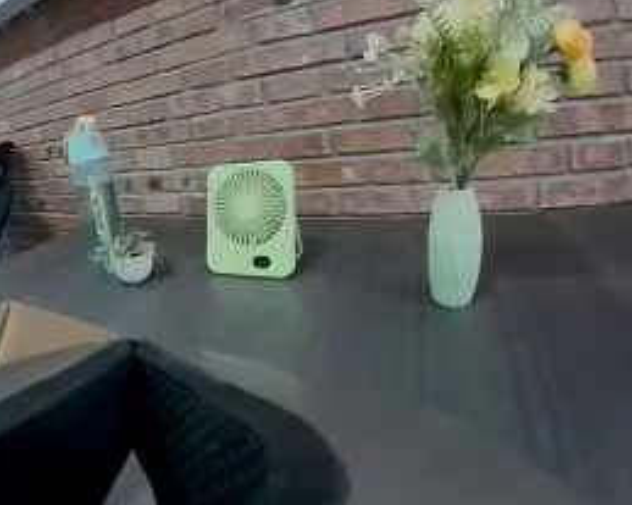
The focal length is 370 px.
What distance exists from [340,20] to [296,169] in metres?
0.298

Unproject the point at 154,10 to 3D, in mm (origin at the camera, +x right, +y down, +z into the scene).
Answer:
(-326, -551, 666)

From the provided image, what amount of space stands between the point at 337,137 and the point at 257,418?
0.683 m

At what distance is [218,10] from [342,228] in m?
0.506

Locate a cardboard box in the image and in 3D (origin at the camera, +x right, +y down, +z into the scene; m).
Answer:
(35, 335), at (-0.153, 0.057, 0.172)

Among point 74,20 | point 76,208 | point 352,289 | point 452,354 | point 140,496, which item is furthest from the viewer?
point 76,208

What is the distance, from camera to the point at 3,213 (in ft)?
2.518

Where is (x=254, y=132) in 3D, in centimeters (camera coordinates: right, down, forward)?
(-11.5, -24.4, 74.0)

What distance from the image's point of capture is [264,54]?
672 mm

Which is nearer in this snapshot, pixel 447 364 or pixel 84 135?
pixel 447 364

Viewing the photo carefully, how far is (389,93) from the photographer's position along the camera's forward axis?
663 millimetres

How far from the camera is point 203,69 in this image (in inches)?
27.73

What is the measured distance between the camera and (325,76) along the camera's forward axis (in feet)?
2.201

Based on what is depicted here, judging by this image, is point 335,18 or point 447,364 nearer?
point 447,364

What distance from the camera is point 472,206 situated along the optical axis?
401 millimetres

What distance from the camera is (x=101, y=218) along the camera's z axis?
56.9cm

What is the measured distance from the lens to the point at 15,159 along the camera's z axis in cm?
93.8

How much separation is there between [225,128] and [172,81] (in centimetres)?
17.4
